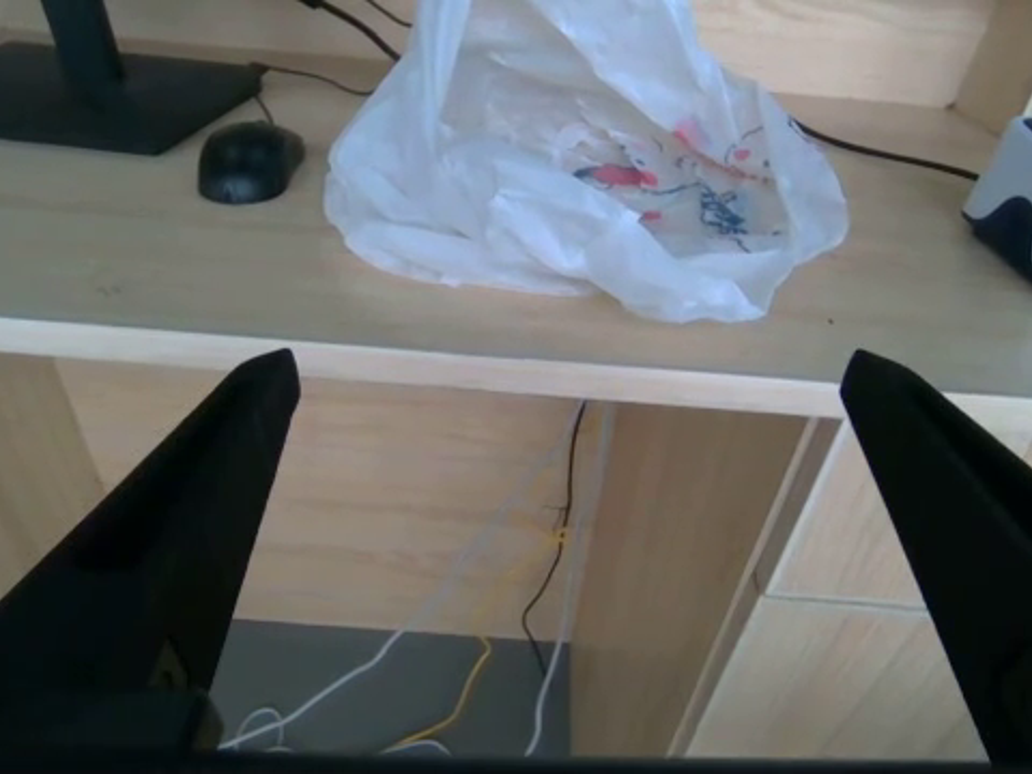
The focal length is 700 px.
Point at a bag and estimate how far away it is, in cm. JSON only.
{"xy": [588, 149], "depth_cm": 49.9}
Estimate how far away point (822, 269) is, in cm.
39.4
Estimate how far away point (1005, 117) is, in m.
0.607
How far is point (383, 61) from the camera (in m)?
0.663
